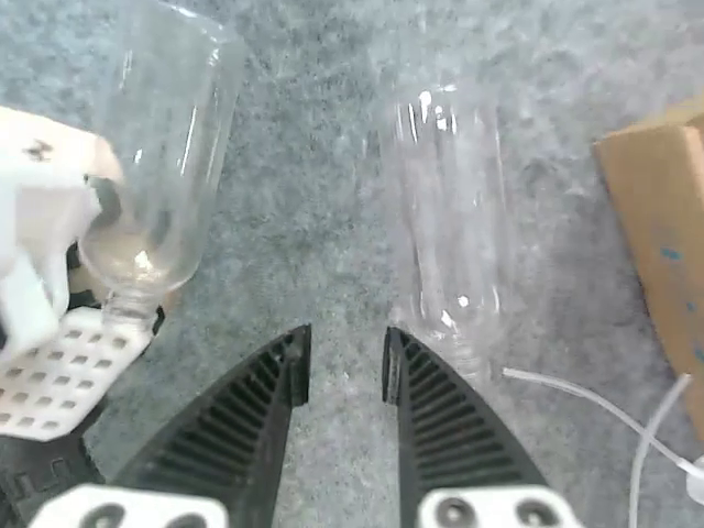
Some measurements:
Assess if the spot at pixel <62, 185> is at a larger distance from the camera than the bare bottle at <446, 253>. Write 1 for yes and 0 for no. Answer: 0
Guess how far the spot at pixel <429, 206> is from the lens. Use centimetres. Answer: 21.0 centimetres
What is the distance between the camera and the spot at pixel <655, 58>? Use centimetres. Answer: 21.2 centimetres
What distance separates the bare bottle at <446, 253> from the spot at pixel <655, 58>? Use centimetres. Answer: 12.2 centimetres
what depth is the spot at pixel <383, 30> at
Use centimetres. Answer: 20.2 centimetres
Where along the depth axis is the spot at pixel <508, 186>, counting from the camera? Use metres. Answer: 0.212 metres
